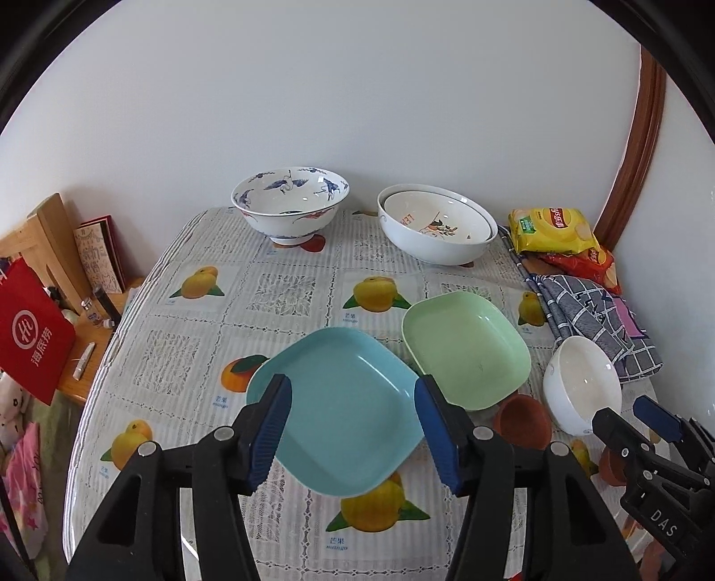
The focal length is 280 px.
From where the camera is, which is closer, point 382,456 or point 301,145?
point 382,456

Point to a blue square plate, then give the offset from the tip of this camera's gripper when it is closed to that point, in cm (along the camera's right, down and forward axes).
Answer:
(339,370), offset (-1.3, 2.3, 13.3)

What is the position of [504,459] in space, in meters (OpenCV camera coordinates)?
(0.043, 0.042, 0.061)

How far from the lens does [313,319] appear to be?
319mm

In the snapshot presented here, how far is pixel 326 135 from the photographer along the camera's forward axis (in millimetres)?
413

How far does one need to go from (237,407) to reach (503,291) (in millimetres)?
385

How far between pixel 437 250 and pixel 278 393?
1.012 feet

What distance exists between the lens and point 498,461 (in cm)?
6.1

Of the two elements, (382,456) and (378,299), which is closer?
(382,456)

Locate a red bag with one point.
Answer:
(31, 330)

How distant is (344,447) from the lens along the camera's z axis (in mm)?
220

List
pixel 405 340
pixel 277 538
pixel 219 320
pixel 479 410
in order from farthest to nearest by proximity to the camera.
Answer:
pixel 219 320
pixel 405 340
pixel 479 410
pixel 277 538

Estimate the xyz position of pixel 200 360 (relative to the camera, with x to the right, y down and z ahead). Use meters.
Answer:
(-0.169, 0.054, 0.269)

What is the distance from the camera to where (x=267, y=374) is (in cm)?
23.5

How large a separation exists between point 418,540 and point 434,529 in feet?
0.055

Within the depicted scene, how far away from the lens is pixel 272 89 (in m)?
0.343

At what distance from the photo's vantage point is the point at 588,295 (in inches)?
13.01

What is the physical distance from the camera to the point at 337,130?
1.334 ft

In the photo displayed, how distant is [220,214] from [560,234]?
0.643m

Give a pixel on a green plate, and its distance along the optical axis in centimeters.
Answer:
(464, 344), 30.9 centimeters

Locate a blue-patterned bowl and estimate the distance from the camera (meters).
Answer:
[289, 205], 0.453 meters
